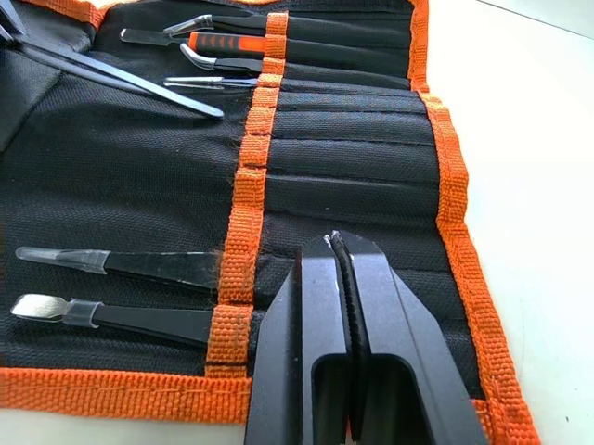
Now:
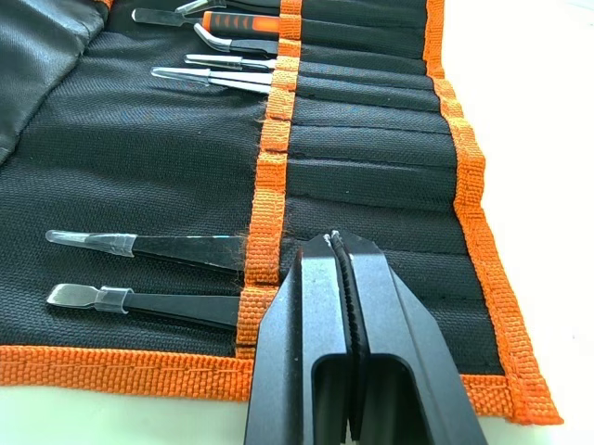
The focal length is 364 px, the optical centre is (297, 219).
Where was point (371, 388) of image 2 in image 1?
on the gripper
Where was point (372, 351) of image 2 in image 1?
on the gripper
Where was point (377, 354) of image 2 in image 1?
on the gripper
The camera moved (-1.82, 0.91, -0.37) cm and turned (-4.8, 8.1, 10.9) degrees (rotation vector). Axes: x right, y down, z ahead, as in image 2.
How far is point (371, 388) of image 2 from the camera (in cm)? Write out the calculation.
Same point in image 1: it moves with the camera, so can't triangulate
Estimated depth ≈ 6.0 cm
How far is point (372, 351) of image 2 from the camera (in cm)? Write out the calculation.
Same point in image 1: it moves with the camera, so can't triangulate
Estimated depth ≈ 5.8 cm
